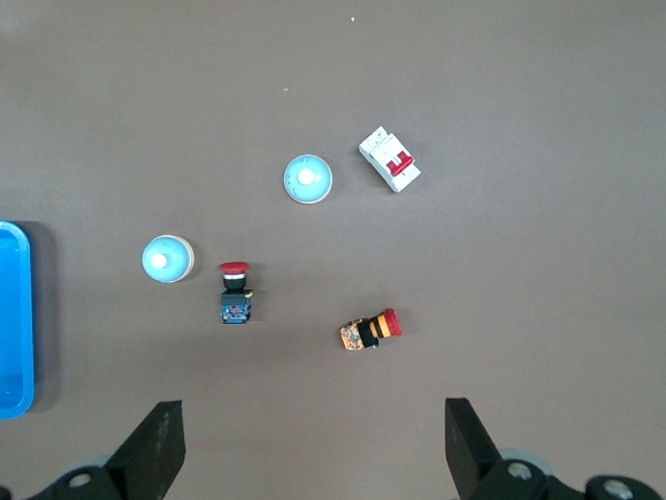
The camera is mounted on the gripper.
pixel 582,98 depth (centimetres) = 58
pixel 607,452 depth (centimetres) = 62
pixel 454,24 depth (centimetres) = 58
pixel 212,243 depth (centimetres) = 61
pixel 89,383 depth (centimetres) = 63
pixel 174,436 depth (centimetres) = 14
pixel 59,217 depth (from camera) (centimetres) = 61
